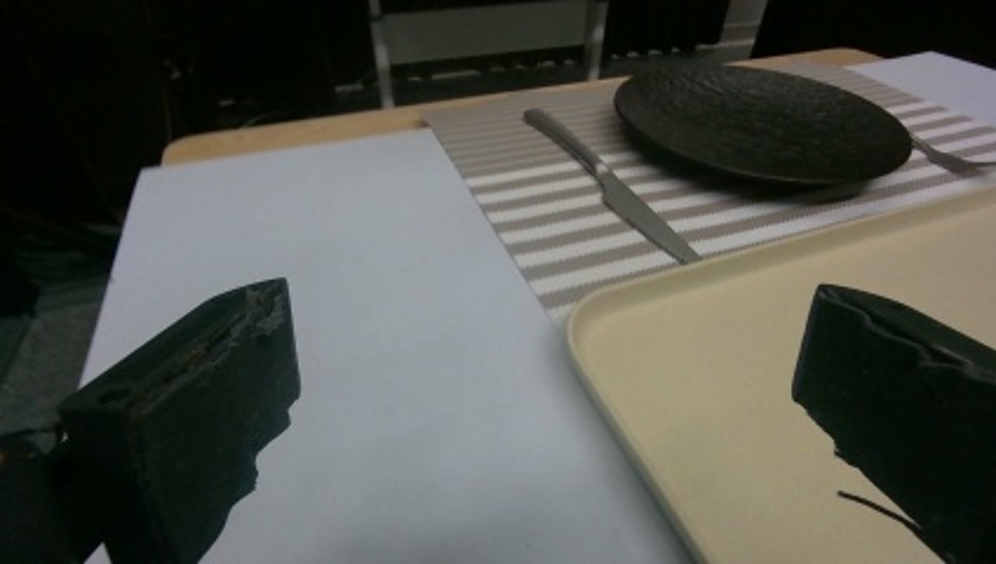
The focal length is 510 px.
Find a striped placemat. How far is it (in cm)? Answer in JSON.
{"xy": [553, 198], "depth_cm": 33.4}
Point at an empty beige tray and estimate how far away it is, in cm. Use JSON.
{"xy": [731, 388], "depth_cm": 21.5}
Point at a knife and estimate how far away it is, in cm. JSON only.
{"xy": [609, 186], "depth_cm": 34.0}
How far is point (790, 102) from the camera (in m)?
0.427
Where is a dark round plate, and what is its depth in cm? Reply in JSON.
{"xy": [762, 121], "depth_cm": 40.9}
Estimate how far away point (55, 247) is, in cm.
119.1
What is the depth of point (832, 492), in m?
0.181
